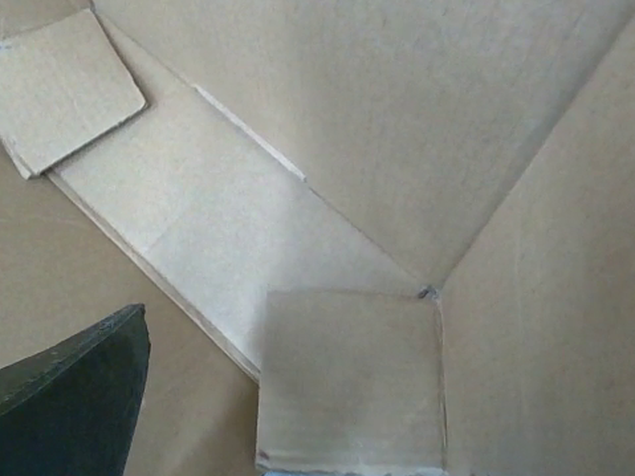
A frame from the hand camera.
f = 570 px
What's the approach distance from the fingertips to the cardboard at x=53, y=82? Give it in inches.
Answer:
Approx. 4.4in.
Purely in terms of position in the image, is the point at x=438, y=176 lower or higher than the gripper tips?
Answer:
The point at x=438, y=176 is higher in the image.
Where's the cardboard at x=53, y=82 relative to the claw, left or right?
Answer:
Confirmed: left.
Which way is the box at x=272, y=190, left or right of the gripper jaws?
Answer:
Left, I think.
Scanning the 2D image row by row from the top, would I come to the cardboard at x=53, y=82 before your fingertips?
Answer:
Yes.
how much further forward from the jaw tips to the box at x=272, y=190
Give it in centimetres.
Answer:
Approximately 6.7cm.
